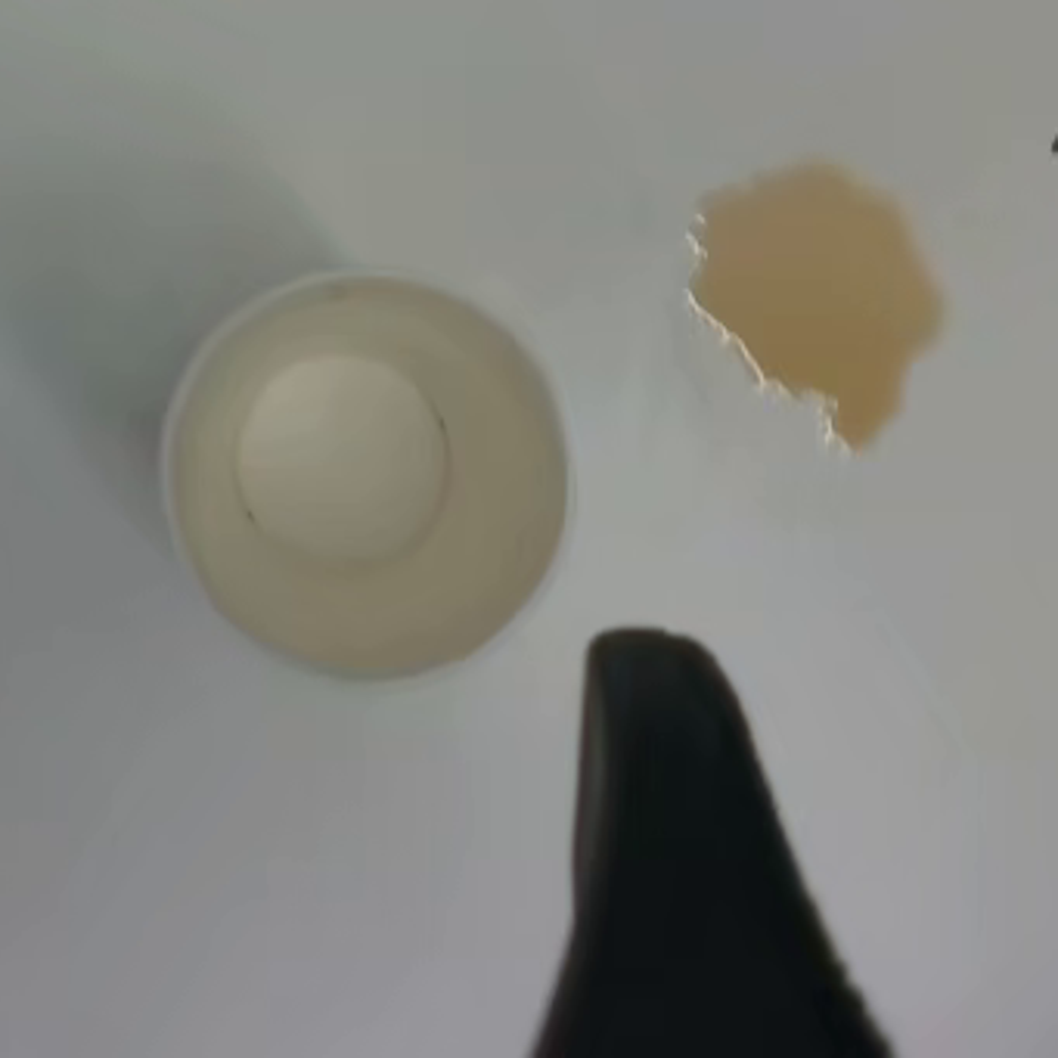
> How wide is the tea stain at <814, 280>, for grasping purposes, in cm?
Looks like 7.0cm.
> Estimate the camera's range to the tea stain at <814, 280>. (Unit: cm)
That's 51.6cm.
